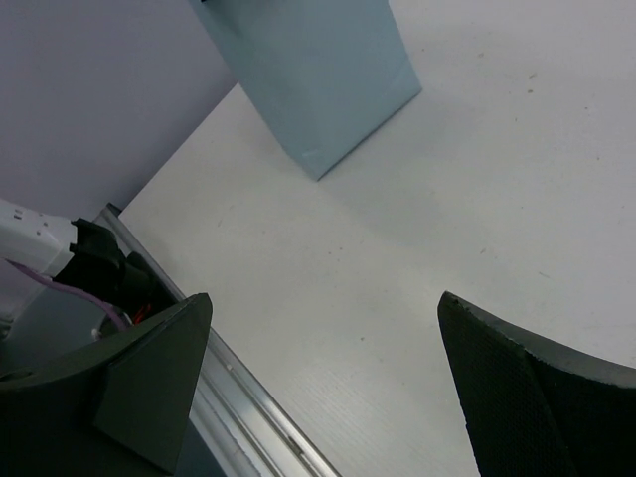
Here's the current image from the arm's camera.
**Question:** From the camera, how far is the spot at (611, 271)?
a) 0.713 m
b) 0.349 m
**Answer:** b) 0.349 m

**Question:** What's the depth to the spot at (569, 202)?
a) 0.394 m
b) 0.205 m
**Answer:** a) 0.394 m

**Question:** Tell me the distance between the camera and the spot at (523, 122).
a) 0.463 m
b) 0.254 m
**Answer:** a) 0.463 m

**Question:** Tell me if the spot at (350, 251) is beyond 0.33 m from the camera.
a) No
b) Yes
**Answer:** b) Yes

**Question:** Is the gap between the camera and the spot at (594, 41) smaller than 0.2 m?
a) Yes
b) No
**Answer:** b) No

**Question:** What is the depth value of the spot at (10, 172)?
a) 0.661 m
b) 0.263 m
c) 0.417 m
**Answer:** a) 0.661 m

